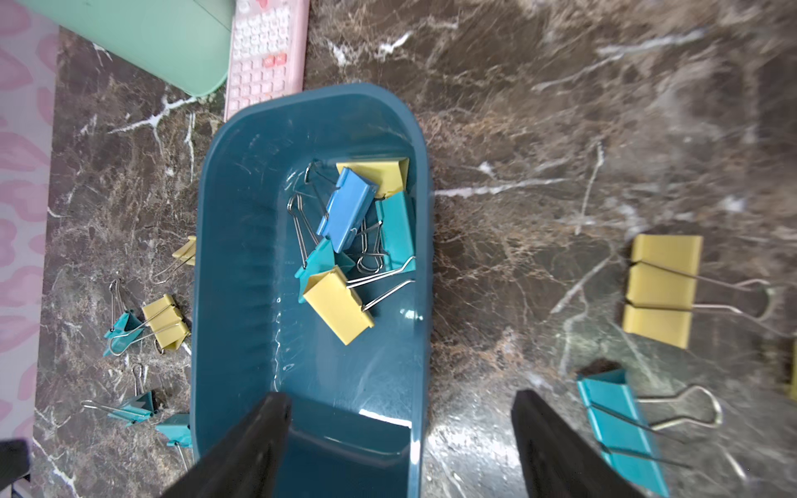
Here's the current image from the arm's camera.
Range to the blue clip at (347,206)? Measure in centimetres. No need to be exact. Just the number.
20
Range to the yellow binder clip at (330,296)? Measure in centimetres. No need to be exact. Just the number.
20
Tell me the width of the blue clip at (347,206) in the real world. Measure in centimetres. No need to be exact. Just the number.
3
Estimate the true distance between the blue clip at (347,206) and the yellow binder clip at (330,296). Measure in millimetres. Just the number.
61
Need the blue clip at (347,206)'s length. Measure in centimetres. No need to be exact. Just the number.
5
